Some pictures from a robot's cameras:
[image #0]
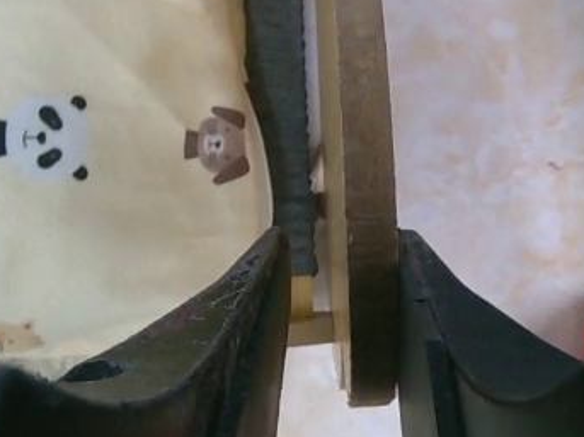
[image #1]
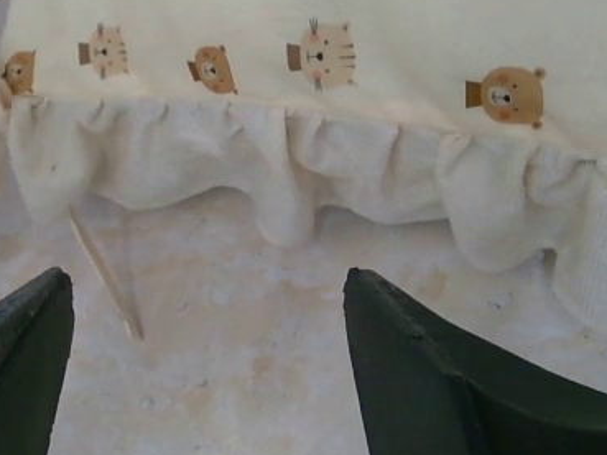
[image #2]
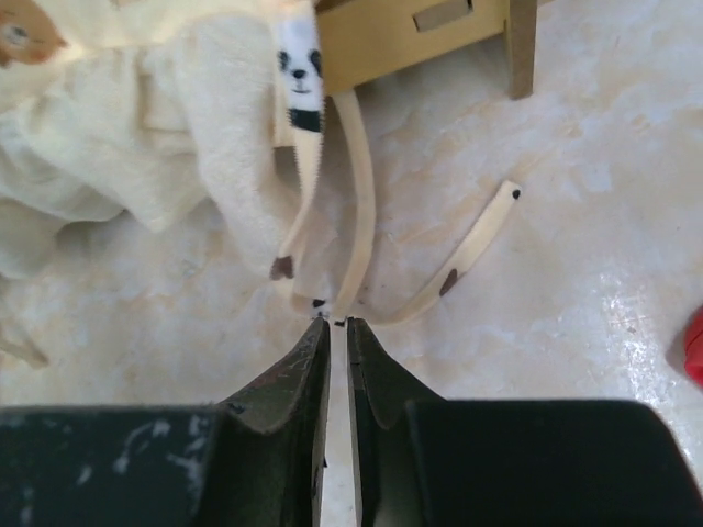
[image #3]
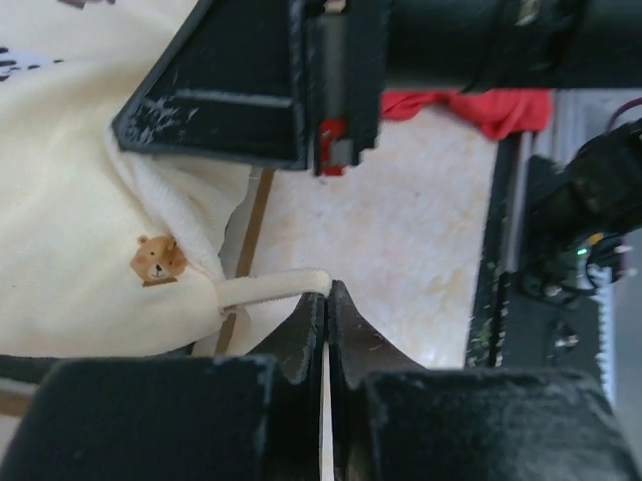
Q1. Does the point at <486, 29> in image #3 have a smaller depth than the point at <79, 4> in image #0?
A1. Yes.

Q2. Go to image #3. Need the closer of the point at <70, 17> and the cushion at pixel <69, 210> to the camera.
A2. cushion at pixel <69, 210>

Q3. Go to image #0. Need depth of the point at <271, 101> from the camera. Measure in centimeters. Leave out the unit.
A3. 23.9

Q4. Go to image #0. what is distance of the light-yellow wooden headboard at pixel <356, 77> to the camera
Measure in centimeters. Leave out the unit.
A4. 12.7

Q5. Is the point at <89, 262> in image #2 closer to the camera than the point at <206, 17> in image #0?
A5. No.

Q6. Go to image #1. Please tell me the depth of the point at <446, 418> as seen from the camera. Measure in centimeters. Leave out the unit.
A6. 8.9

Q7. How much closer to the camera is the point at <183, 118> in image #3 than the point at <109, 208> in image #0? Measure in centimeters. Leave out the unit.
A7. 7.9

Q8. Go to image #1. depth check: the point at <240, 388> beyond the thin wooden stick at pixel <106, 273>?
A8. No.

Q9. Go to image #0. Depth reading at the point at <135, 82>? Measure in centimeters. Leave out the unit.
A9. 22.1

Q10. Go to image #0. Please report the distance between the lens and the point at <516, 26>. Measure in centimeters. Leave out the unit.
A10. 38.8

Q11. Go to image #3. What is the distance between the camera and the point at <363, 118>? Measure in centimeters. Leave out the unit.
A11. 11.7

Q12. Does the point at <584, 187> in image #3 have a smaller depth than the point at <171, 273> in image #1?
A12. Yes.

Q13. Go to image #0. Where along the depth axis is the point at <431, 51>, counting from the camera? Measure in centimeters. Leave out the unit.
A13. 38.6

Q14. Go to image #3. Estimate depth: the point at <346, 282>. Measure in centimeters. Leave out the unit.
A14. 37.6

